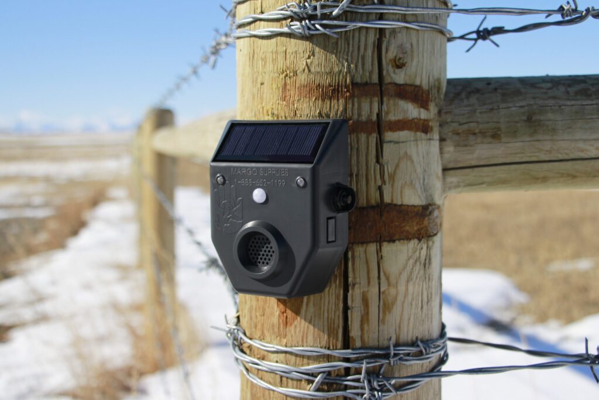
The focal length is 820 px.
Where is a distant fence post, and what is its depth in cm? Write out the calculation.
Pixel: (156, 238)
Edge pixels: (151, 110), (159, 366)
Apparent size = sqrt((159 - 151)^2 + (366 - 110)^2) = 256 px
True size ≈ 105.0 cm
Depth = focal length * true size / apparent size = 820 * 105.0 / 256 = 336.3 cm
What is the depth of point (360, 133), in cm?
107.2
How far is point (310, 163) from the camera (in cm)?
102.0
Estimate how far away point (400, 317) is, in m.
1.11
